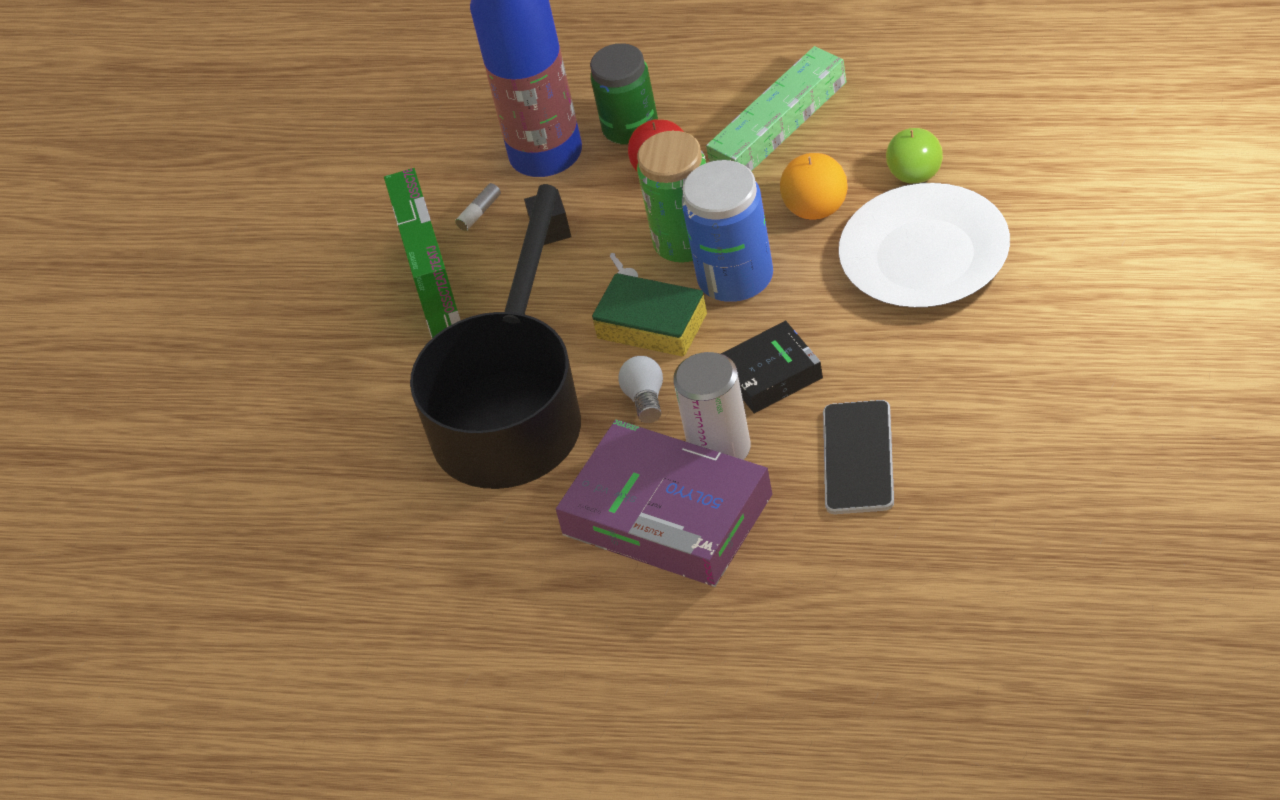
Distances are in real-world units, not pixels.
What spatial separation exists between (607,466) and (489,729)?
1.031 ft

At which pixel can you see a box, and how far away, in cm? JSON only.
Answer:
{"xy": [422, 250], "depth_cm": 314.8}

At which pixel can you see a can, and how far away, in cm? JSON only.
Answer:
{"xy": [712, 404], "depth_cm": 292.7}

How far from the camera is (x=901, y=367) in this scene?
3.068 meters

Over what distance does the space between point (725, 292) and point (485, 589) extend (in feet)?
1.466

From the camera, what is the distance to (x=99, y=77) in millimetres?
3583

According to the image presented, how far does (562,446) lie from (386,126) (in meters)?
0.594

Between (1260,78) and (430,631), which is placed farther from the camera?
(1260,78)

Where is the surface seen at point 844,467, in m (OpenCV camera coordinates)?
(0.212, 0.070, 2.979)

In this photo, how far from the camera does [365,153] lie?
11.210 feet

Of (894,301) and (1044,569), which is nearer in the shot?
(1044,569)

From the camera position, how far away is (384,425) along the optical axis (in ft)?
10.256

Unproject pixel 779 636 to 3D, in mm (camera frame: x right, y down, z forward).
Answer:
(139, 235, 2860)

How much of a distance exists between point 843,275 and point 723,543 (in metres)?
0.415

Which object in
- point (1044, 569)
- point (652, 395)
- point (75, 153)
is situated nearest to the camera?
point (1044, 569)

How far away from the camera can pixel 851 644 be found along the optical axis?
2.840 meters

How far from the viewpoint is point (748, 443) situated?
3010mm

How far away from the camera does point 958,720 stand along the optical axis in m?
2.762

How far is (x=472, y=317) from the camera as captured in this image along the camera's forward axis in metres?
3.080
